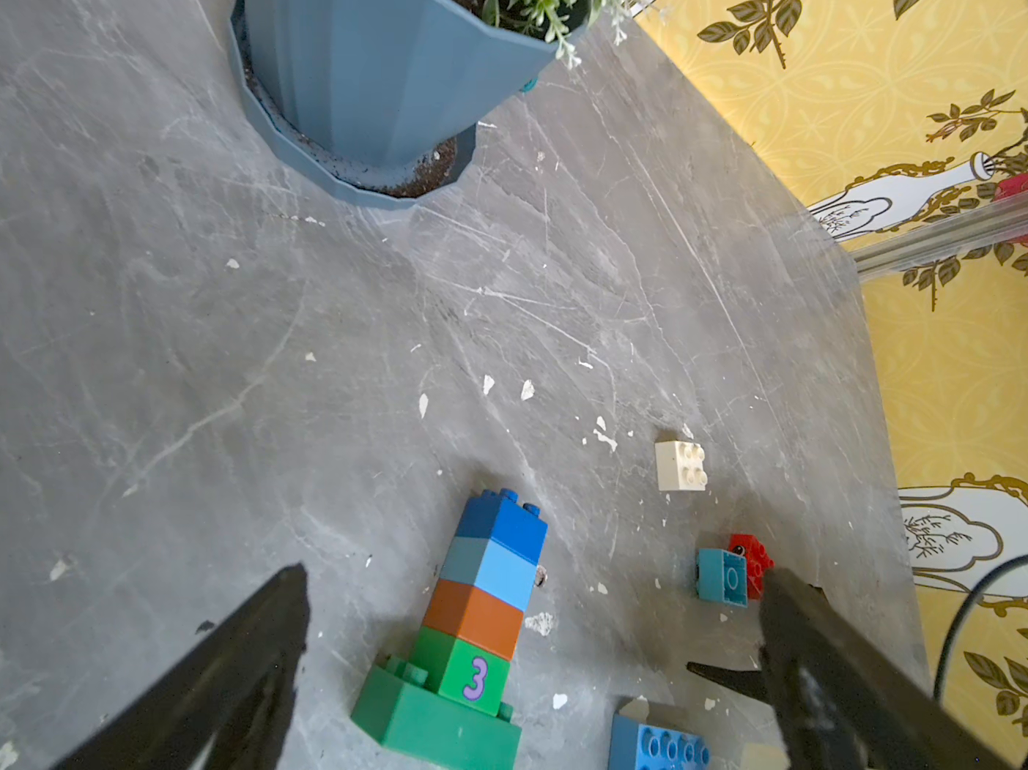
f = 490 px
Camera-to-light blue square at pixel <495, 566> range?
=> 223 mm.
Measure longest side of the orange-brown square at pixel <477, 618>.
=> It comes to about 42 mm.
Which is farther away in this picture, the teal brick at pixel <722, 577> or the orange-brown square at pixel <477, 618>?
=> The teal brick is further away.
which is deeper the white brick at pixel <678, 464> or the long green brick at pixel <437, 727>
=> It would be the white brick.
Estimate, in the real 3D scene, the distance from the green square at pixel <466, 673> to the light blue square at pixel <495, 566>.
=> Close to 39 mm.
Work out how far the green square at pixel <466, 673> is from the camera's viewpoint.
=> Around 201 mm.
